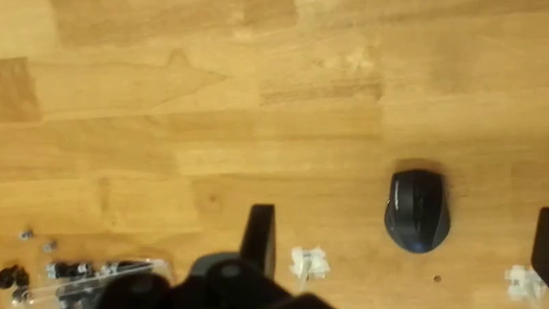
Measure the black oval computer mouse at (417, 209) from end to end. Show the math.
Actual span ≈ 9.2 cm
Edges: (417, 168), (417, 253)
Apparent span = 253 − 168 = 85 px
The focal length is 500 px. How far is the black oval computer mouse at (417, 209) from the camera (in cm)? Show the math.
Distance from the camera = focal length × actual span / apparent span = 500 × 9.2 / 85 = 54.1 cm
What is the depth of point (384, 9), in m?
0.501
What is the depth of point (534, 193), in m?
0.544
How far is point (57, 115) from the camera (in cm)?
60.4
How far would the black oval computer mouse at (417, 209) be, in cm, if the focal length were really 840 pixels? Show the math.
Distance from the camera = focal length × actual span / apparent span = 840 × 9.2 / 85 = 90.9 cm
